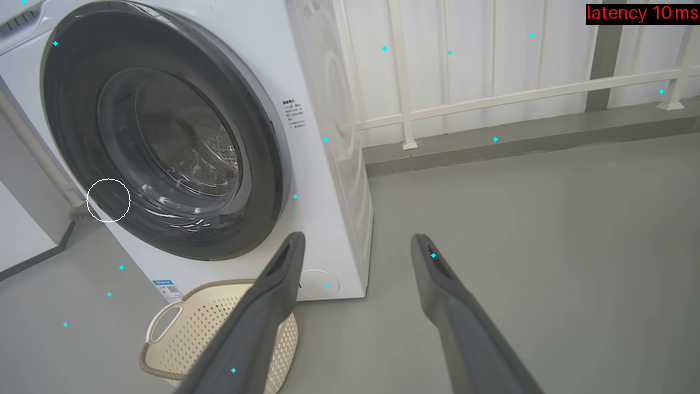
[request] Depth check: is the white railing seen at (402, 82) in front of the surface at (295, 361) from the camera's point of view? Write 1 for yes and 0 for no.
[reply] 0
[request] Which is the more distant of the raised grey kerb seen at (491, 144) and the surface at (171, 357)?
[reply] raised grey kerb seen at (491, 144)
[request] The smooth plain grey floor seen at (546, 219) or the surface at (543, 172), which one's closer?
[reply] smooth plain grey floor seen at (546, 219)
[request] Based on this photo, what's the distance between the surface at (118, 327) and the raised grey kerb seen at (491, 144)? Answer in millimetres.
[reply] 1464
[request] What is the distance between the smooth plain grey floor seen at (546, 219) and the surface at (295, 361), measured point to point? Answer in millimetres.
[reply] 758
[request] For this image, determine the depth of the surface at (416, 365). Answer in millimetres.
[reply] 488
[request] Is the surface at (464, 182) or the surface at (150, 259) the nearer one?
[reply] surface at (150, 259)
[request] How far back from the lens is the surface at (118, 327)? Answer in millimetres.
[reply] 754
